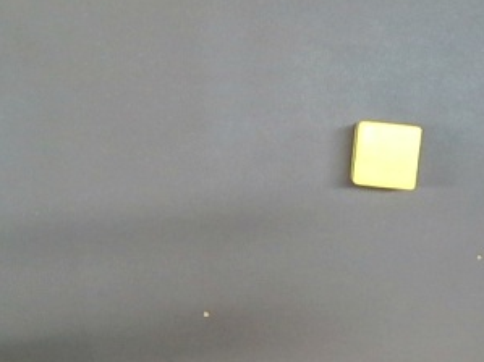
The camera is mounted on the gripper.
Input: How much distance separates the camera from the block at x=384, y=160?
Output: Maybe 0.489 m.
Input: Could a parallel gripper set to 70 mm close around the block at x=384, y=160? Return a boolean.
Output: true
